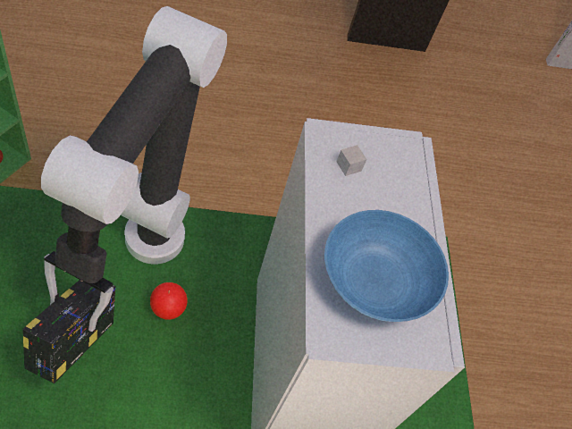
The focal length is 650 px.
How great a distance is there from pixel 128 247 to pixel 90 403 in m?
0.331

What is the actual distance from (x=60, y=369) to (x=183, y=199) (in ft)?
1.284

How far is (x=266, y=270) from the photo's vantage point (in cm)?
124.7

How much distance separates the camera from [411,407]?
0.912 metres

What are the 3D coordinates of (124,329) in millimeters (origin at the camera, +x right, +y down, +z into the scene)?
(-321, 229, 1284)

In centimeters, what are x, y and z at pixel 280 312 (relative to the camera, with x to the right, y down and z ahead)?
(-0.9, 15.2, 101.5)

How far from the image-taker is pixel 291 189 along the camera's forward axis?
1034 millimetres

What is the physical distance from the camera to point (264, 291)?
123.9cm

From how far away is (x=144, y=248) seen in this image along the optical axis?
4.435ft

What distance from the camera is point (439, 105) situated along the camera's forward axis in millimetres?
2666

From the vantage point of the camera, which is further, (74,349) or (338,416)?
(74,349)

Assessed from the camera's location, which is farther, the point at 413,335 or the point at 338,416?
the point at 338,416

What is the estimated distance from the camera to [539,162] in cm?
258.4

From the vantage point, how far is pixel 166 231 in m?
1.260

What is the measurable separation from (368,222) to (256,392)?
490 mm

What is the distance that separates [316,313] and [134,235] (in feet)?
2.192
